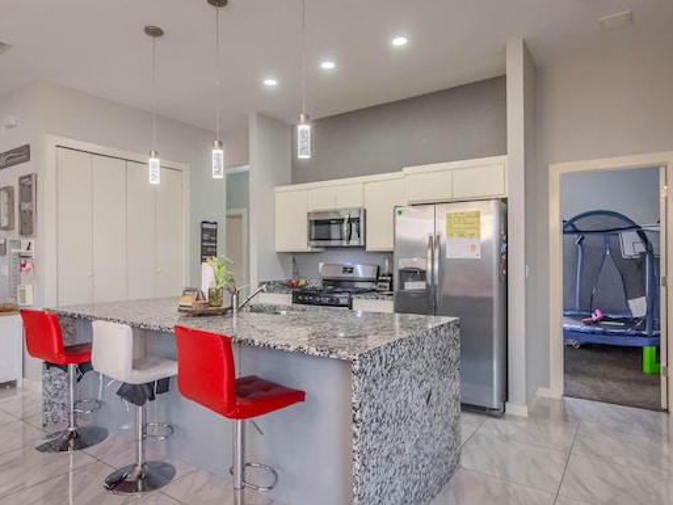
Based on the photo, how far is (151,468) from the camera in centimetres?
256

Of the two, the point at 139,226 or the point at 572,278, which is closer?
the point at 139,226

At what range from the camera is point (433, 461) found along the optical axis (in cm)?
231

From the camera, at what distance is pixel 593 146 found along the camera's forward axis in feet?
12.8

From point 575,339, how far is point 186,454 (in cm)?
535

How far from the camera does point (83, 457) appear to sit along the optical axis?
107 inches

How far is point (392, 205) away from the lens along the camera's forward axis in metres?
4.56

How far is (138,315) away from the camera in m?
2.72

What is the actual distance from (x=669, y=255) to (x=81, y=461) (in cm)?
457

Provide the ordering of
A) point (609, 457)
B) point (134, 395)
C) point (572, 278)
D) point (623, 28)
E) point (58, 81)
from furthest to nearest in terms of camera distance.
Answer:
point (572, 278)
point (58, 81)
point (623, 28)
point (609, 457)
point (134, 395)

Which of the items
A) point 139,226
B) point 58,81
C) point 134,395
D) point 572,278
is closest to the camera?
point 134,395

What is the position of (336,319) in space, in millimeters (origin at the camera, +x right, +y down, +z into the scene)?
(-2, 391, 2587)

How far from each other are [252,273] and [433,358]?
3.18m

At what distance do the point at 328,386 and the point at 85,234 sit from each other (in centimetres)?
352

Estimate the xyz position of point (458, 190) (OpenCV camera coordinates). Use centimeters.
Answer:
(110, -55, 408)

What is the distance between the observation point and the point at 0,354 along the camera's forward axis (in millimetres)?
4147

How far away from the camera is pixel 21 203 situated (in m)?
4.24

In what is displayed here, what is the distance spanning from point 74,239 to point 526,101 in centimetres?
433

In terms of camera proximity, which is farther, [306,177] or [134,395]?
[306,177]

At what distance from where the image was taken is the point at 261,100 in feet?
15.6

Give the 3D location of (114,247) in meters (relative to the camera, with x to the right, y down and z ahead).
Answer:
(-2.38, -0.06, 4.66)

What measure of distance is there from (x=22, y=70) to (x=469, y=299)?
14.3 ft
